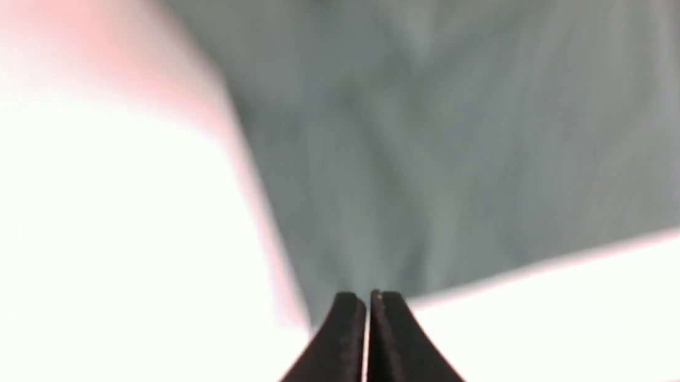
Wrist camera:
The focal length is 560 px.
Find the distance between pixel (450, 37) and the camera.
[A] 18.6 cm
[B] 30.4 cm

A

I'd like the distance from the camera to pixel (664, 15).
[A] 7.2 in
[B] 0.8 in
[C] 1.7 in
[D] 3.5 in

A

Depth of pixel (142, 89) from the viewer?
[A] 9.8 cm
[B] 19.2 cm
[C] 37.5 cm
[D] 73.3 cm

B

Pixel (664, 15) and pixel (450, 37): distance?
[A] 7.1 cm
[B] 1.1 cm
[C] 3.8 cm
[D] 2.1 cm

A

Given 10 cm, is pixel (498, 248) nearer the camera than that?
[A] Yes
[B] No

B

